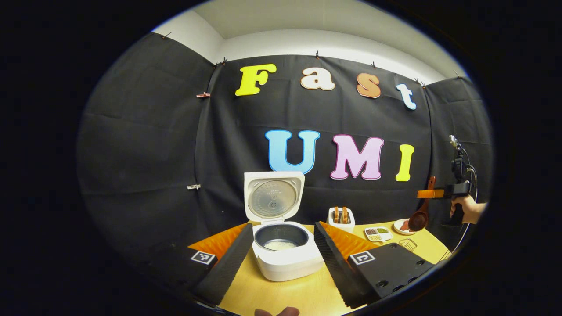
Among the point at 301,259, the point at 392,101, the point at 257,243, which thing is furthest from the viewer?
the point at 392,101

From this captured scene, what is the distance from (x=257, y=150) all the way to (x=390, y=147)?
892 millimetres

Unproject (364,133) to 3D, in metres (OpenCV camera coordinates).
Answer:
(0.524, -0.192, 0.763)

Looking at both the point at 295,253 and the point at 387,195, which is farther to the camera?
the point at 387,195

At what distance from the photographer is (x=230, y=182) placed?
897 millimetres

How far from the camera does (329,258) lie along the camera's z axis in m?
0.079

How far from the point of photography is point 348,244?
0.275 feet

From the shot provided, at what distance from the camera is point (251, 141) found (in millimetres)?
877

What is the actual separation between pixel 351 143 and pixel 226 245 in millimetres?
859

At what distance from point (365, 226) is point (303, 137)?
2.454 ft

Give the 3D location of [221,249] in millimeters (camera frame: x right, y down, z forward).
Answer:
(-47, 78, 82)

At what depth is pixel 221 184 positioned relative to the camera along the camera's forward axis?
2.945ft

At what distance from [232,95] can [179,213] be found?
3.260ft

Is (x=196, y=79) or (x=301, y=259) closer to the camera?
(x=301, y=259)

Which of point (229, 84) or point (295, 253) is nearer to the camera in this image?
point (295, 253)

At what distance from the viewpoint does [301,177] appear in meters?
0.537

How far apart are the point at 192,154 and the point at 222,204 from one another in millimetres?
448

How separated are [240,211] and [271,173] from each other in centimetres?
58.4

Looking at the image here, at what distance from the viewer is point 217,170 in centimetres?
89.6

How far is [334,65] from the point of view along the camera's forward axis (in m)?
0.768

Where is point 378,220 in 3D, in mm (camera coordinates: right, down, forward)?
(703, 496, 757)

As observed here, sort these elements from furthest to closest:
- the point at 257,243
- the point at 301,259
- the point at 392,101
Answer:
1. the point at 392,101
2. the point at 257,243
3. the point at 301,259

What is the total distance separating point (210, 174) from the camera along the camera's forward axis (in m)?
0.889
